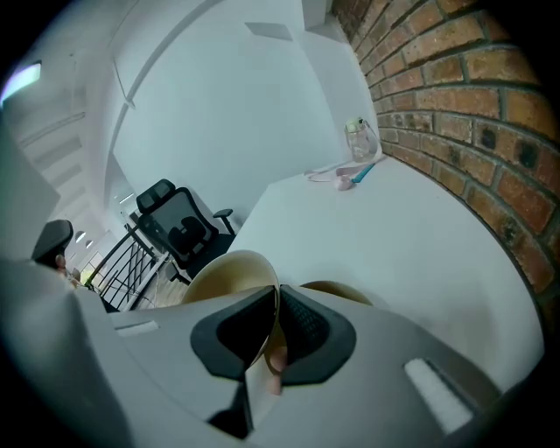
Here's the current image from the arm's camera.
**Question:** Depth to pixel column 291, row 192, please. Give it in inches.
**Answer:** 19.9

**Question:** How far back from the lens is pixel column 384, row 174? Give it in inches.
**Answer:** 13.6

**Question:** For this image, is the camera closer to pixel column 241, row 108 or not, when compared with pixel column 220, row 216?
**Answer:** Yes.

**Question:** How far does the camera sit from pixel column 384, row 267? Give it in inches.
**Answer:** 6.2

**Question:** How far away from the viewer does pixel column 325, row 205 sit? Give it in inches.
**Answer:** 13.6

**Question:** Depth estimate for pixel column 337, row 145, please. Give it in inches.
**Answer:** 24.4

